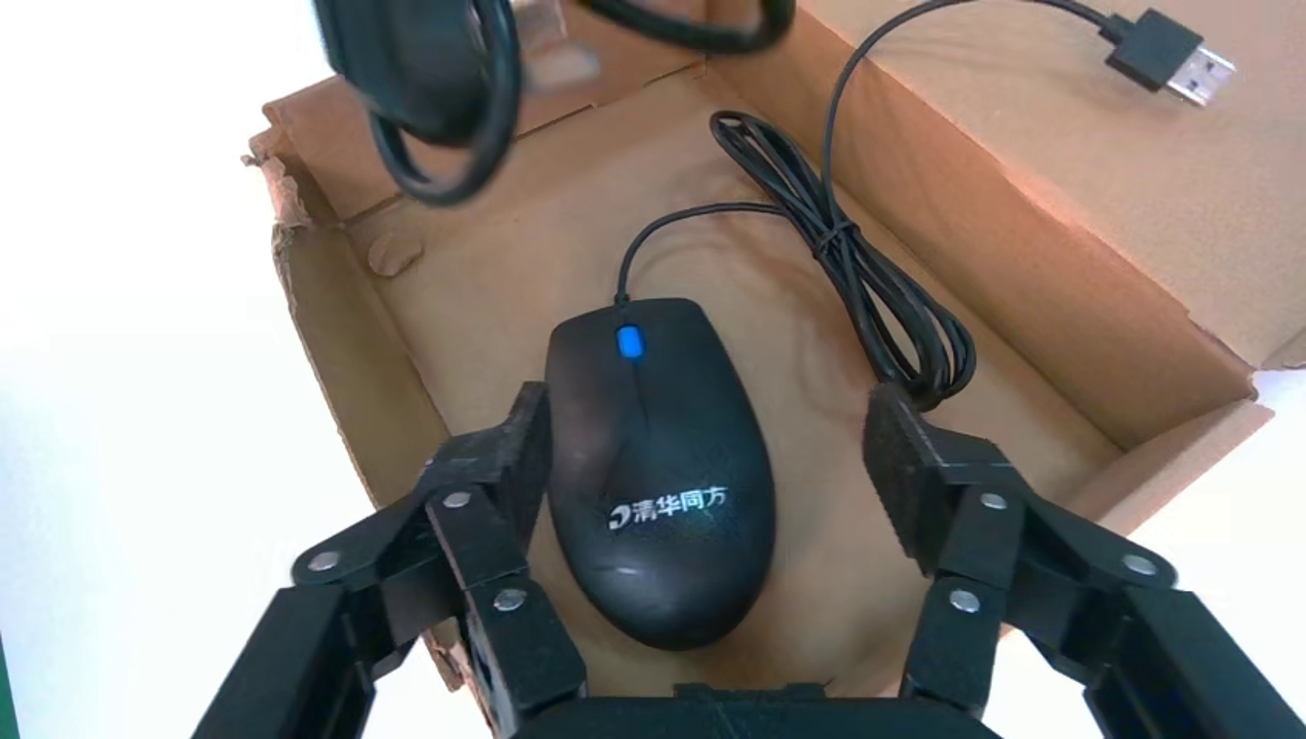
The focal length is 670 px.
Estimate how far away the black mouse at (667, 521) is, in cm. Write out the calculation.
Actual span: about 10.0 cm
Edges: (618, 306), (696, 645)
Apparent span = sqrt((696 - 618)^2 + (645 - 306)^2) = 348 px
Distance = focal length * actual span / apparent span = 670 * 10.0 / 348 = 19.3 cm
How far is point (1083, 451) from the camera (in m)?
0.206
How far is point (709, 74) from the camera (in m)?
0.288
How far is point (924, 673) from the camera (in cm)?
7.5
